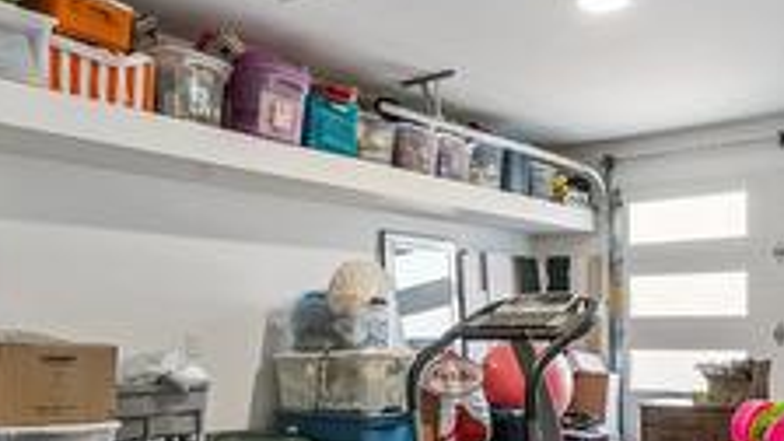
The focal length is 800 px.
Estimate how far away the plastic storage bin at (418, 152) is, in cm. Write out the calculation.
Edges: (415, 124), (415, 172)
True size ≈ 27.4 cm
Size in the image = 172 - 124 = 48 px
Distance = focal length · true size / size in the image = 800 · 27.4 / 48 = 456.7 cm
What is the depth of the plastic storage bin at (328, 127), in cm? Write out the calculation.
Edges: (326, 94), (326, 152)
True size ≈ 29.7 cm
Size in the image = 152 - 94 = 58 px
Distance = focal length · true size / size in the image = 800 · 29.7 / 58 = 409.7 cm
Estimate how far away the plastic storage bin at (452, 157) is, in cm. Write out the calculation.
Edges: (454, 132), (455, 180)
True size ≈ 28.8 cm
Size in the image = √((455 - 454)² + (180 - 132)²) = 48 px
Distance = focal length · true size / size in the image = 800 · 28.8 / 48 = 480.0 cm
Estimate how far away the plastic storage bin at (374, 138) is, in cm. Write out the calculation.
Edges: (376, 113), (376, 162)
True size ≈ 27.1 cm
Size in the image = 162 - 113 = 49 px
Distance = focal length · true size / size in the image = 800 · 27.1 / 49 = 442.4 cm
